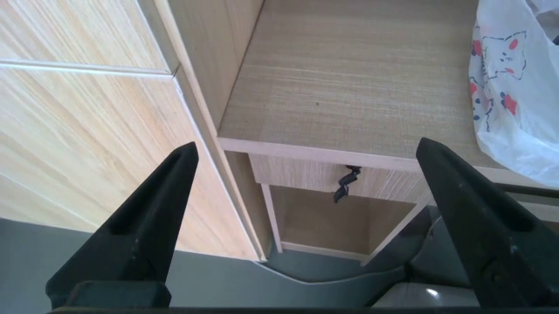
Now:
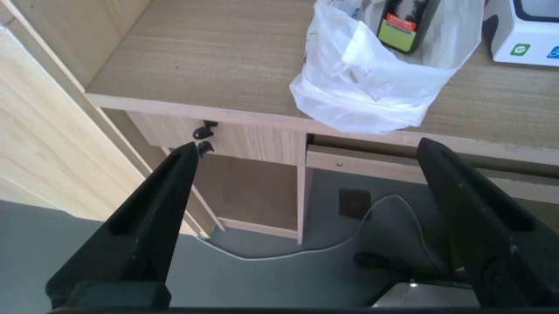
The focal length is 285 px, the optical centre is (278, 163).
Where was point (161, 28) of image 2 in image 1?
[279, 55]
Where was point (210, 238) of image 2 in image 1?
[267, 261]
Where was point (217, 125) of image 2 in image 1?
[358, 169]
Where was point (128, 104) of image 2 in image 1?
[270, 149]
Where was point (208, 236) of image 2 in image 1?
[265, 260]
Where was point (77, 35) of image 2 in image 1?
[216, 72]
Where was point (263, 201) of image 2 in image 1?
[327, 222]
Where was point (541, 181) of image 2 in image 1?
out of view
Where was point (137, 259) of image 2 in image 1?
on the gripper
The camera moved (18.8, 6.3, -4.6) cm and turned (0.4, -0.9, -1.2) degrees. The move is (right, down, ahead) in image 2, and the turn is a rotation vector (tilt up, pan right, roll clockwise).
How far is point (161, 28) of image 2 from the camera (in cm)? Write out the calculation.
Same point in image 1: (279, 55)
Lens distortion: small
Without the rotation = (279, 55) rotated by (-0.4, 0.9, 1.2) degrees = (286, 57)
Parallax in x = 286 - 161 = 125 px
Pixels from centre = 286 - 278 = 8 px
Depth = (focal length · move right - pixels from centre · move ahead) / parallax = (285 · 18.8 - 8 · (-4.6)) / 125 = (5358 - (-36.8)) / 125 = 5394.8 / 125 = 43.2 cm
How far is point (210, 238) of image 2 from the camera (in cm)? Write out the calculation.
Same point in image 1: (267, 261)
Lens distortion: small
Without the rotation = (267, 261) rotated by (-0.4, 0.9, 1.2) degrees = (269, 263)
Parallax in x = 269 - 210 = 59 px
Pixels from centre = 269 - 278 = -9 px
Depth = (focal length · move right - pixels from centre · move ahead) / parallax = (285 · 18.8 - (-9) · (-4.6)) / 59 = (5358 - 41.4) / 59 = 5316.6 / 59 = 90.1 cm
